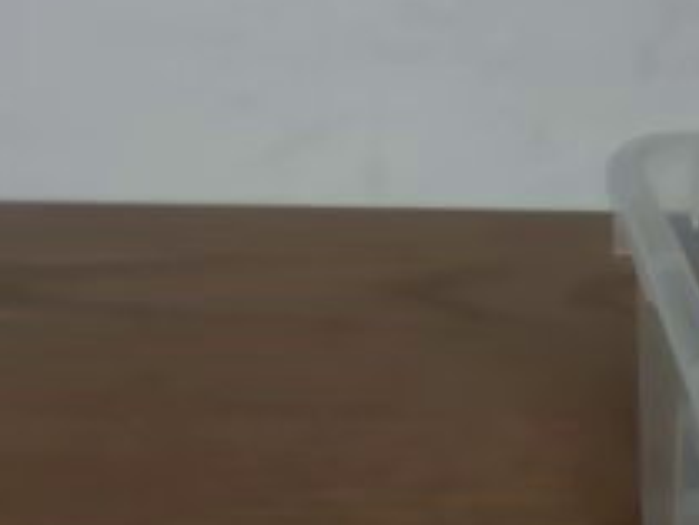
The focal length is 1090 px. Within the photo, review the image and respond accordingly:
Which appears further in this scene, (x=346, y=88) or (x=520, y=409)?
(x=346, y=88)

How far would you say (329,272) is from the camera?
561 mm

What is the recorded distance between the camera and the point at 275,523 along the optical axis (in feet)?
1.27

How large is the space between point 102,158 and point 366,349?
0.22m

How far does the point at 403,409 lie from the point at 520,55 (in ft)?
0.74

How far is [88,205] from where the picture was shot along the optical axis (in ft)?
2.12

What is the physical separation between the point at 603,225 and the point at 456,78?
0.364ft

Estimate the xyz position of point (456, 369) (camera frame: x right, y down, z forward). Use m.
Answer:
(0.046, 0.046, 0.471)

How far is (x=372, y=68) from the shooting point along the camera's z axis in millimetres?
594

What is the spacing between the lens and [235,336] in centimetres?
50.7

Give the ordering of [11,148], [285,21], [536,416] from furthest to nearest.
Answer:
[11,148]
[285,21]
[536,416]

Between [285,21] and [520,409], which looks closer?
[520,409]

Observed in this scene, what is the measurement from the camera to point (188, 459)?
42.5 centimetres

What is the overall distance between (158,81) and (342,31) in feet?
0.33

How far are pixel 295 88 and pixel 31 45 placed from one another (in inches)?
5.13

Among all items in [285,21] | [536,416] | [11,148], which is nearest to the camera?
[536,416]

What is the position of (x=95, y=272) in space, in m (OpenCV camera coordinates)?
(-0.117, 0.007, 0.573)

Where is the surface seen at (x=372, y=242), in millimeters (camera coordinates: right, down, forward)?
(14, -10, 591)

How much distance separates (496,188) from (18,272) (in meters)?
0.24

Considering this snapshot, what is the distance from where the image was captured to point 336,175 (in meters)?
0.62

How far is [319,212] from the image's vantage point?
24.63 inches

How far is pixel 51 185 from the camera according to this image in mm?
651

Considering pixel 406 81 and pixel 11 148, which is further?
pixel 11 148
